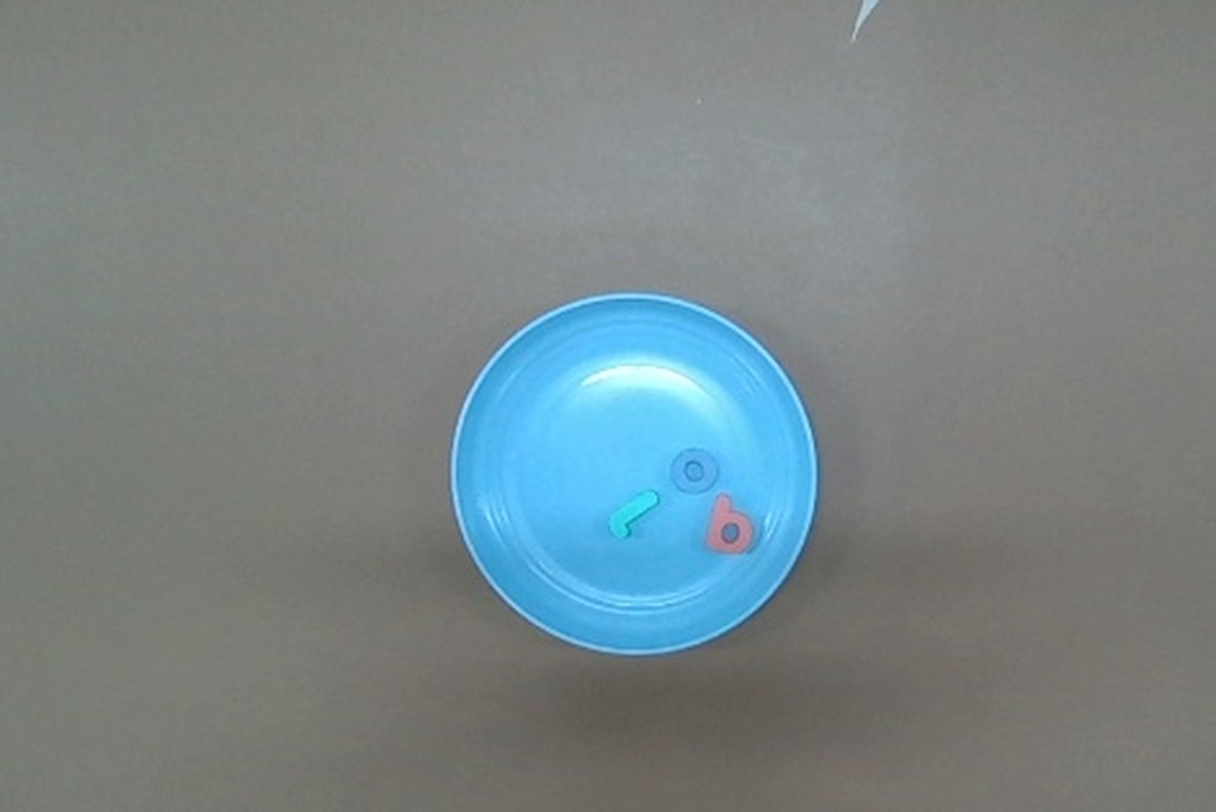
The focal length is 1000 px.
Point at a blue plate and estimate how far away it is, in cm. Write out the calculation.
Pixel: (635, 439)
Edges: (452, 474), (815, 474)
Span in the image = 815 - 452 = 363 px
Physical span ≈ 19.7 cm
Depth = focal length · physical span / span in the image = 1000 · 19.7 / 363 = 54.3 cm
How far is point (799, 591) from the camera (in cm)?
57.8
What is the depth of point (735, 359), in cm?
54.2
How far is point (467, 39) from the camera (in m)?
0.527
